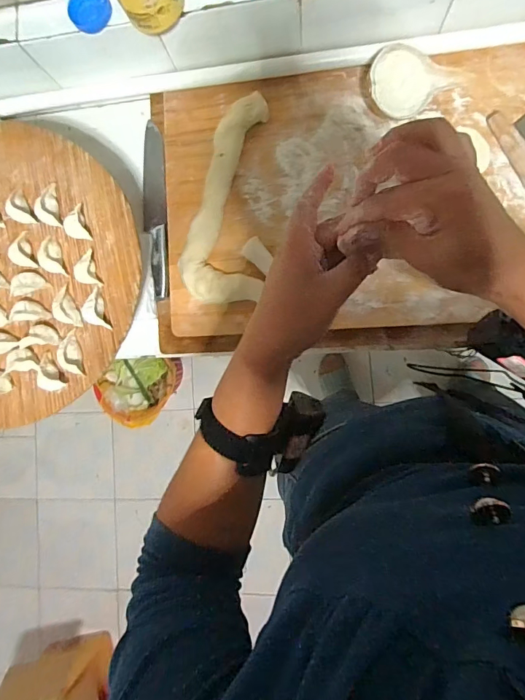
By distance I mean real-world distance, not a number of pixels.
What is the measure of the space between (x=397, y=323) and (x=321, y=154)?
0.28 m

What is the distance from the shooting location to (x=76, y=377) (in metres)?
0.57

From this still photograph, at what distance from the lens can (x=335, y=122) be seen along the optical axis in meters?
0.58

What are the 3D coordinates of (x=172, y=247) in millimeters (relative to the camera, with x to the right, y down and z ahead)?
(-143, -166, 635)

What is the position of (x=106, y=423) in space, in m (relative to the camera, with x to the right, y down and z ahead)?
(-0.536, 0.239, 1.427)

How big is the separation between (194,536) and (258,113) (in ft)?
1.86

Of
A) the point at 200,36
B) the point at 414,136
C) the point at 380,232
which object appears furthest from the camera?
the point at 200,36

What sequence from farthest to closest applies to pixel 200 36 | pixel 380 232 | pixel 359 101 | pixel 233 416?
pixel 359 101 > pixel 200 36 > pixel 233 416 > pixel 380 232

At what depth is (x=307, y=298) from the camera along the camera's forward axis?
0.29 m

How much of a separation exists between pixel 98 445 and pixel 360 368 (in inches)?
36.45

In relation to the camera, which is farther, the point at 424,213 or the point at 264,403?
the point at 264,403

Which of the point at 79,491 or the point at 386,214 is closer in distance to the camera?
the point at 386,214

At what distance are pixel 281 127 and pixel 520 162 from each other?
0.33 metres

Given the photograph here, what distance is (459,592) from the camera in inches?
8.57

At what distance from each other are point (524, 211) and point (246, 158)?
405mm

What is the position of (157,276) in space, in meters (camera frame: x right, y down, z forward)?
(-0.167, -0.121, 0.643)

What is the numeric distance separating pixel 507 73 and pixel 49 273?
699mm

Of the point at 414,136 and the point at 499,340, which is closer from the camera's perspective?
the point at 414,136

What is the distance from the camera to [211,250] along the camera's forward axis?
62.0 centimetres

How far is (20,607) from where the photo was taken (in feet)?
4.93

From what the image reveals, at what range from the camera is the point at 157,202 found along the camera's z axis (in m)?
0.64

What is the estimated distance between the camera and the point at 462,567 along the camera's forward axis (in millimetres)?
230

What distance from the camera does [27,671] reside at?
1.24m
